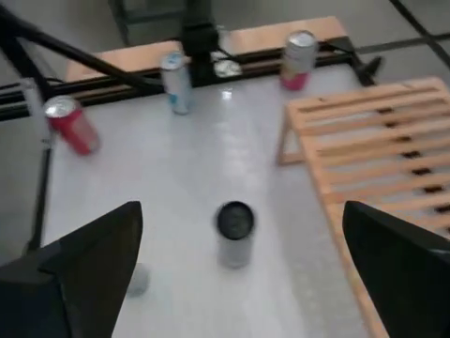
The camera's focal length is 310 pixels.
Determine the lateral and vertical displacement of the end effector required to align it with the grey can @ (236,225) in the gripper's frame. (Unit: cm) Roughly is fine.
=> right: 2, down: 15
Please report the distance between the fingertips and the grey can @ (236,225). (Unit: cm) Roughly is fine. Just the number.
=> 29
